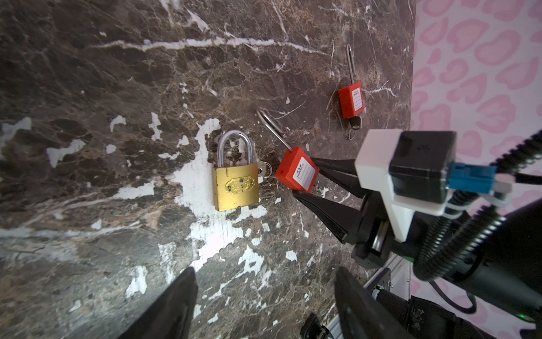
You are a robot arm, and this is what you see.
If the red padlock near (298, 171) were moved to the opposite side of the gripper, would it then be to the right of the gripper from the camera's view? Answer: No.
Which of the silver shackle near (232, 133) or the brass padlock near (236, 186) survives longer if the picture is cropped upward from its bottom? Answer: The silver shackle.
Scanning the photo from top to bottom, which of the brass padlock near (236, 186) or the silver shackle would you reach last? Answer: The brass padlock.
